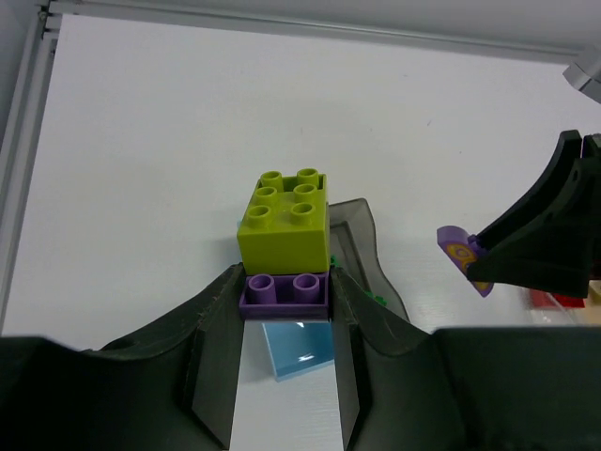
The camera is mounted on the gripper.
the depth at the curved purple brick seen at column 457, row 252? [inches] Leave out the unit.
12
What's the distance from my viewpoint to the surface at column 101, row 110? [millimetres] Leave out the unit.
478
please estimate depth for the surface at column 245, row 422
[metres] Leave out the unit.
0.39
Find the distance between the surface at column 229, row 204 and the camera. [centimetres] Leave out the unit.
47
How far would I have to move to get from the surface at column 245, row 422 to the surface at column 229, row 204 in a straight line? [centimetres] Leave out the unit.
25
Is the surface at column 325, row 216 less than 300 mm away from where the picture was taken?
yep
